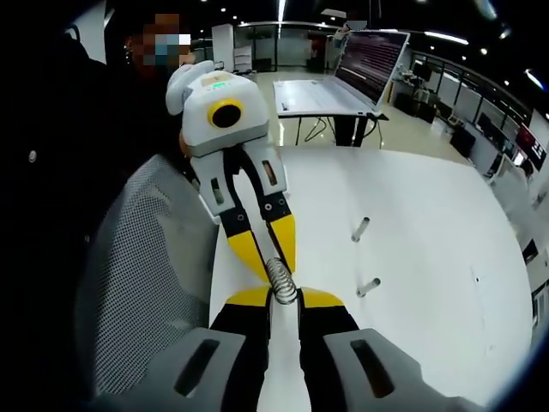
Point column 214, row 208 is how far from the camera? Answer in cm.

Approx. 14.7 cm.

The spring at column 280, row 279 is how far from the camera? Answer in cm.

Approx. 12.6 cm.

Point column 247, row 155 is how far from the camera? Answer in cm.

Approx. 16.6 cm.

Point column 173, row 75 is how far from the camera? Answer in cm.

Approx. 10.5 cm.

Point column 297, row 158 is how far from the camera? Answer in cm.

Approx. 47.1 cm.

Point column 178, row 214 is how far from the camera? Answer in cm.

Approx. 26.0 cm.

